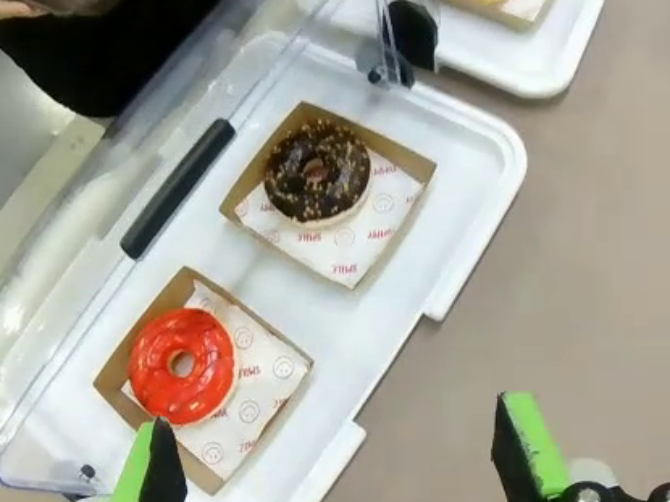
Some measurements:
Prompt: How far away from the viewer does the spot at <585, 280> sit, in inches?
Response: It's roughly 19.3in from the lens.

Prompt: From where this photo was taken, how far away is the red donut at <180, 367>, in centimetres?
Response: That's 42.9cm.

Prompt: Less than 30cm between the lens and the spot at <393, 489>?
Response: no

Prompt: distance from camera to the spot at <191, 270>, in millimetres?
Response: 464mm from the camera.

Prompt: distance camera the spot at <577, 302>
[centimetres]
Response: Depth: 48.2cm.

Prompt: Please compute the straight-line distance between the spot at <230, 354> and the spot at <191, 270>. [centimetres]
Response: Just about 8.1cm.

